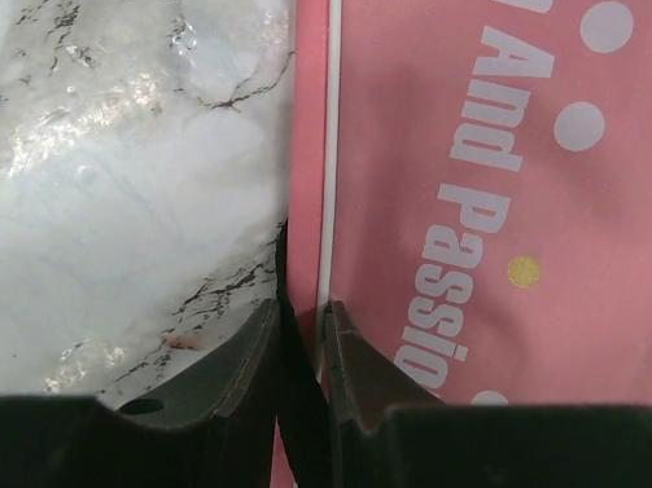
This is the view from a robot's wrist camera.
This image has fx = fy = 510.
Relative to the camera, pixel [8, 97] sits at a depth of 13 centimeters.
Of pixel [148, 410] and pixel [77, 370], the camera is farther from pixel [77, 370].
The distance separating pixel [77, 370] and pixel [8, 97] is roughly 8 centimeters.
The distance from the camera to pixel [570, 97] is 14 centimeters.
The picture puts pixel [357, 14] at a depth of 14 centimeters.
